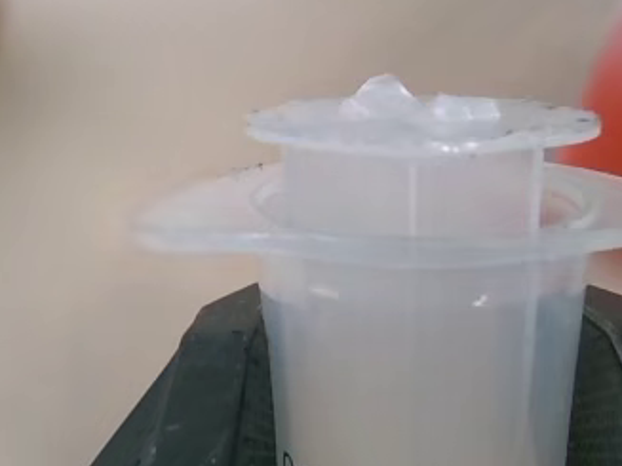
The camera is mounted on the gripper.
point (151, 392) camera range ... 7.4 cm
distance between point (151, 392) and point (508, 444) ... 3.7 cm
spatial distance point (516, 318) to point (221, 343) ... 3.1 cm
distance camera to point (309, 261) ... 7.6 cm
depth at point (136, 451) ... 6.7 cm
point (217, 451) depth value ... 6.6 cm
